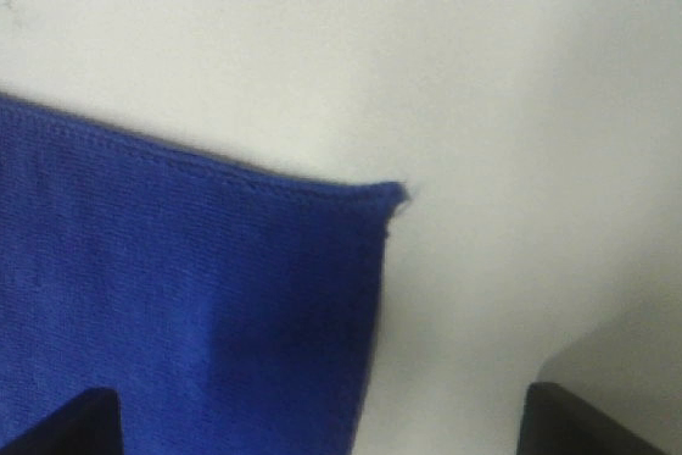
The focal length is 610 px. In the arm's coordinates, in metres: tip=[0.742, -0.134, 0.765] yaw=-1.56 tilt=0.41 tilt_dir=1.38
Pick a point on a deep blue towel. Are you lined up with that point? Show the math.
Deep blue towel: at (203, 287)
Spot straight below the gripper: (346, 396)
Offset right in the picture ≈ -0.035 m
Offset up in the picture ≈ 0.020 m
Picture right, in the arm's axes = (cos(yaw), sin(yaw)) = (cos(-1.56), sin(-1.56)) = (0.011, -1.000)
Picture up, in the arm's axes = (-sin(yaw), cos(yaw)) = (1.000, 0.011)
Move = offset right × picture right + offset up × picture up = -0.035 × (0.011, -1.000) + 0.020 × (1.000, 0.011) = (0.020, 0.035) m
Goal = tip + move = (0.742, -0.134) + (0.020, 0.035) = (0.762, -0.099) m
Distance to move = √(0.020² + 0.035²) = 0.040 m
Lined up (within 0.02 m)? 0.040 ≥ 0.02, so no
